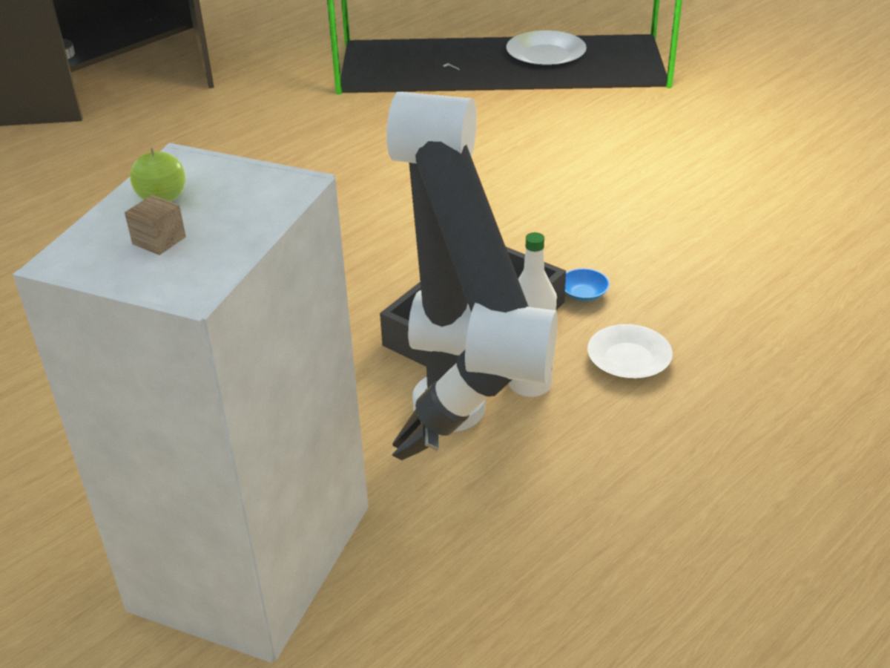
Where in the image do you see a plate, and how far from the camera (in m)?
[630, 351], 1.949 m

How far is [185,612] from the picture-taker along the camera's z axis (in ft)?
4.847

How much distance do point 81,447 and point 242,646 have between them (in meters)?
0.358

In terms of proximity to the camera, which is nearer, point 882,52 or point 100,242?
point 100,242

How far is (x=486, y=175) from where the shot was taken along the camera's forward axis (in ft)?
8.010

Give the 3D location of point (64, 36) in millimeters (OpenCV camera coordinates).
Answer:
(-1060, -829, 3050)

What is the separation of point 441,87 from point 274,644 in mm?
1680

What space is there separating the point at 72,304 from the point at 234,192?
23.9 centimetres

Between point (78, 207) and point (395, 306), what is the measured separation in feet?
2.815

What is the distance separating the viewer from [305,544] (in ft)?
4.848

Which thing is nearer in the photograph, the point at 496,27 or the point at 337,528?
the point at 337,528

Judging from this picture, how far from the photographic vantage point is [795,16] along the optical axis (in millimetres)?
3072

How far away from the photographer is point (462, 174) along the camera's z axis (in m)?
1.417

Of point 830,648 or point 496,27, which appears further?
point 496,27

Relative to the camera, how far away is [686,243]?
2216mm

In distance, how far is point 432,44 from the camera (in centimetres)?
295.6

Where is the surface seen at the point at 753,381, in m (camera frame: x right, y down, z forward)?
(0.531, 0.082, 1.884)

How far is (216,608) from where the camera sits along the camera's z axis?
4.721 feet
